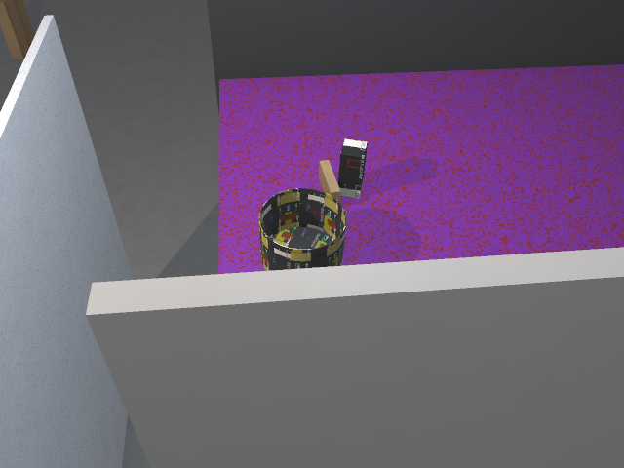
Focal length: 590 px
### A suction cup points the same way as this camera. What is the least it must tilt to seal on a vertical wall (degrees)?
46°

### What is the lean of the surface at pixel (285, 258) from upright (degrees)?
0°

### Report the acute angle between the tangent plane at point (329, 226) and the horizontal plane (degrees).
89°

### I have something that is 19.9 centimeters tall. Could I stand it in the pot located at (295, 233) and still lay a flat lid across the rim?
nope

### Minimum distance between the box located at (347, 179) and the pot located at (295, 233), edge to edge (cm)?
10.4 centimeters

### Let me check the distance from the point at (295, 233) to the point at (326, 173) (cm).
14.5 centimeters

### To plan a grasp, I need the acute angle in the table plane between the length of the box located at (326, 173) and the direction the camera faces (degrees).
14°

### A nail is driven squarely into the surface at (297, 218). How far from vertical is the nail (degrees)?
89°

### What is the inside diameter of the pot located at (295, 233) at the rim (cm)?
14.6 centimeters

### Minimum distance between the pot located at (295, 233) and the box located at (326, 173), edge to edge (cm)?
6.1 centimeters

